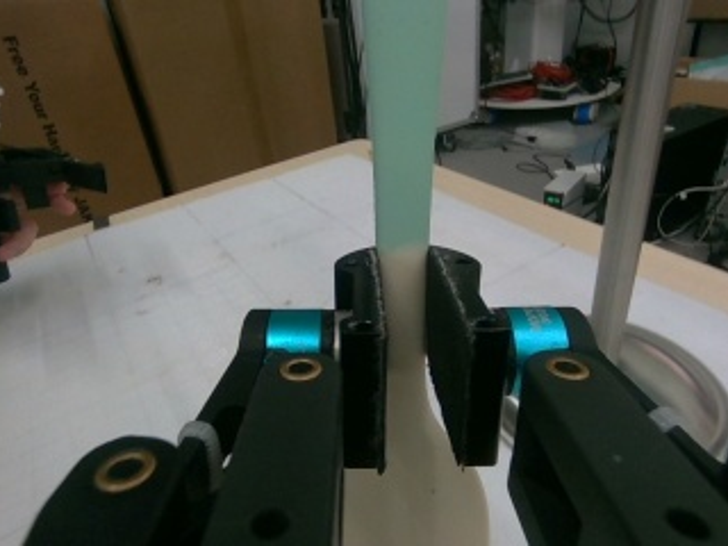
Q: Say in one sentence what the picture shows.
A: A black robotic gripper is grasping a pale green and cream utensil over a white table in a cluttered workspace.
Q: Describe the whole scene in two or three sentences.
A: A black two-fingered gripper holds a utensil with a pale green upper part and a cream lower part above a white tabletop with a light wooden edge. A metal pole rising from a round metal base stands to the right, and part of a hand with a black device is visible at the left edge. Behind the table are large brown cardboard panels and a cluttered area with cables and equipment.
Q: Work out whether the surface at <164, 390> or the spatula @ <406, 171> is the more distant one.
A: the surface at <164, 390>
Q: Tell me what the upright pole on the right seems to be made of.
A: It seems to be made of metal.
